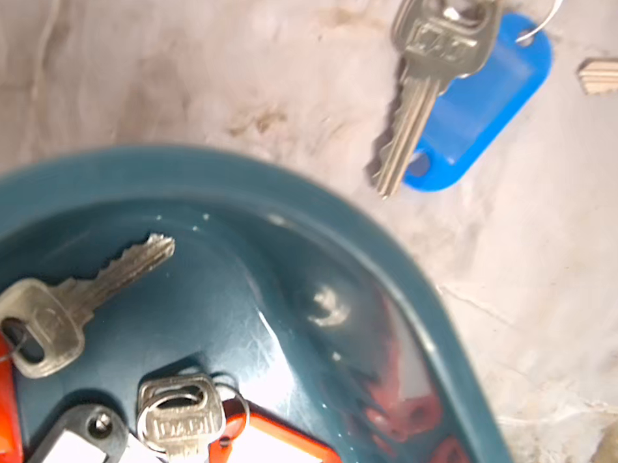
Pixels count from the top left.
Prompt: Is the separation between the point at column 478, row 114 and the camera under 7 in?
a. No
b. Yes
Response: b

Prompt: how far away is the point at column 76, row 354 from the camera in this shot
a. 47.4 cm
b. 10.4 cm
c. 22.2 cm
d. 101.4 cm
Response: b

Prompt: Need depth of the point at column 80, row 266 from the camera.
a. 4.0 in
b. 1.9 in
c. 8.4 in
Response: a

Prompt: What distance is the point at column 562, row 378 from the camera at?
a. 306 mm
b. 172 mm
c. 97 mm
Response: b

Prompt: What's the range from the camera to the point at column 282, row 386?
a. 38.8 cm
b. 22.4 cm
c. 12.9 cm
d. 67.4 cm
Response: c

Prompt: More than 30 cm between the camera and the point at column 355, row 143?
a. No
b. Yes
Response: a

